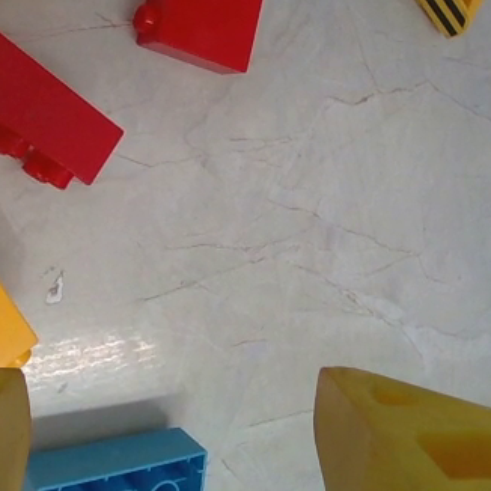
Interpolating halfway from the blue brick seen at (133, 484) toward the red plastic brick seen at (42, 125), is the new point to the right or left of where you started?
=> left
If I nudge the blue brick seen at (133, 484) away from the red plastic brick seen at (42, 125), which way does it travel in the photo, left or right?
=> right
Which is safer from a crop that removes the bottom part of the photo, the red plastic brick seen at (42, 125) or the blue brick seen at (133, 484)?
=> the red plastic brick
